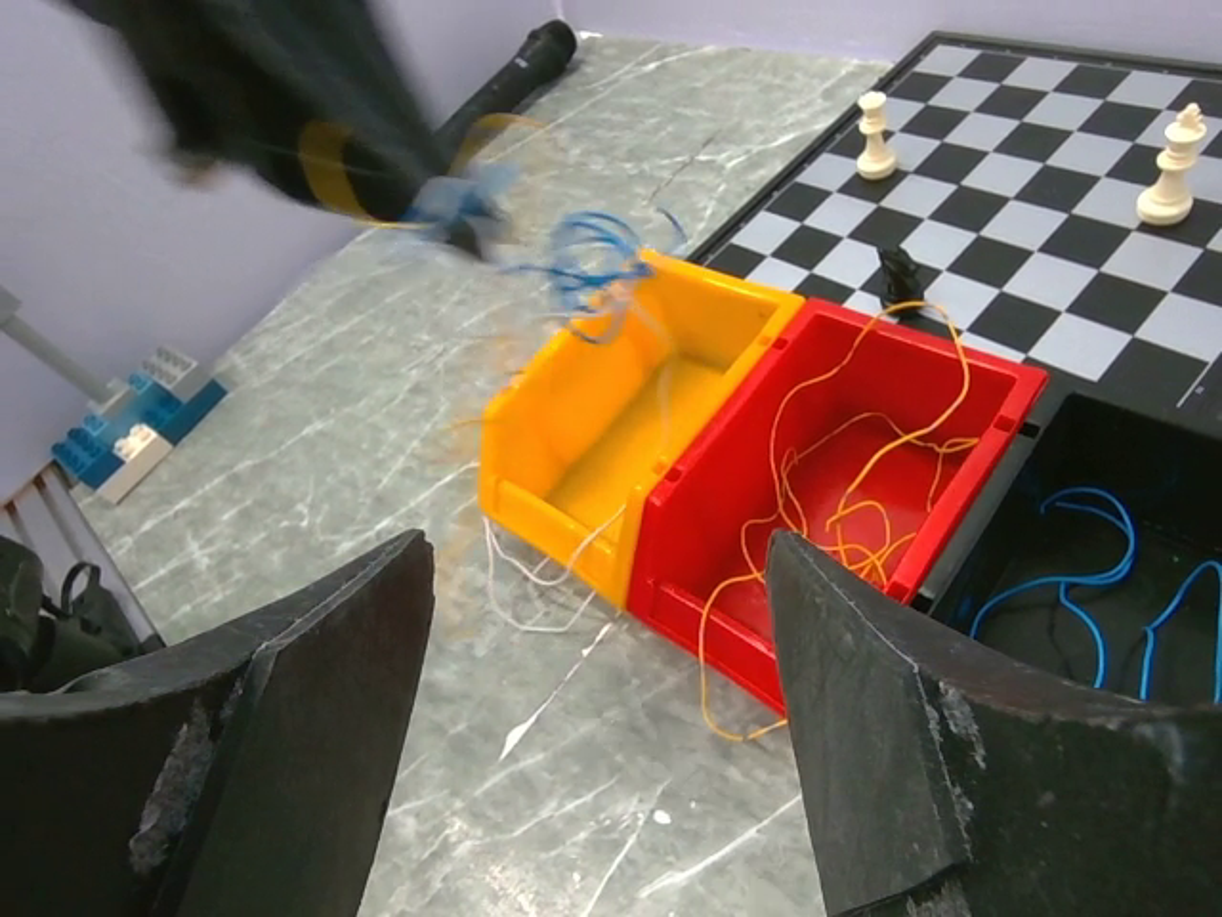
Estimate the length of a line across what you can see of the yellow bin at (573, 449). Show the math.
Physical size ≈ 18.2 cm
Edges: (533, 543), (698, 266)
Size in pixels = √((698 − 533)² + (543 − 266)²) = 322 px
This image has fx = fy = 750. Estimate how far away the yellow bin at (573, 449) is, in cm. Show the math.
Depth = focal length × physical size ÷ size in pixels = 750 × 18.2 ÷ 322 = 42.4 cm
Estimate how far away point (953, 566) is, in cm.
28.2
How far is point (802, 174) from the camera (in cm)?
53.9
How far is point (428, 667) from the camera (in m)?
0.424
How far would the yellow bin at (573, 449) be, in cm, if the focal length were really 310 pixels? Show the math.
Depth = focal length × physical size ÷ size in pixels = 310 × 18.2 ÷ 322 = 17.5 cm
